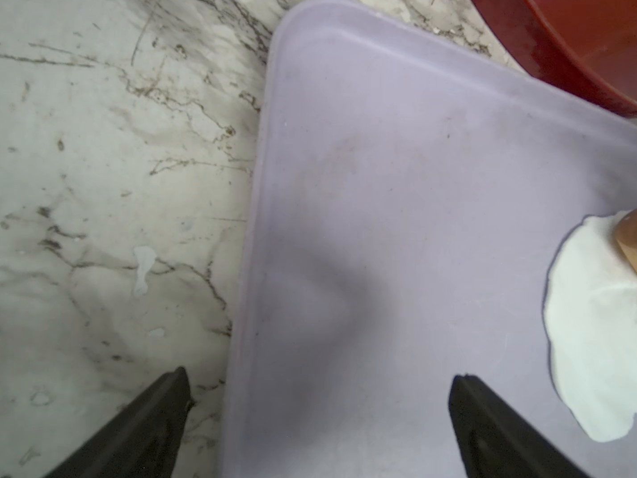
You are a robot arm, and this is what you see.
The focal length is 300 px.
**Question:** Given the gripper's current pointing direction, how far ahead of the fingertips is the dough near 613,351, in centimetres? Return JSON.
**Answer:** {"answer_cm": 5.6}

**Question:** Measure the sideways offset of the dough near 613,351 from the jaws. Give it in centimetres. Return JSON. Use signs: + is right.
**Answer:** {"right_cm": 16.5}

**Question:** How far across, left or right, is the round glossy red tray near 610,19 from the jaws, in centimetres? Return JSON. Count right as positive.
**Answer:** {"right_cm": 21.7}

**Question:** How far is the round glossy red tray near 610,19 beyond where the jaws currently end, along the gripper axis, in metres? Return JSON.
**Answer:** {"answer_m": 0.199}

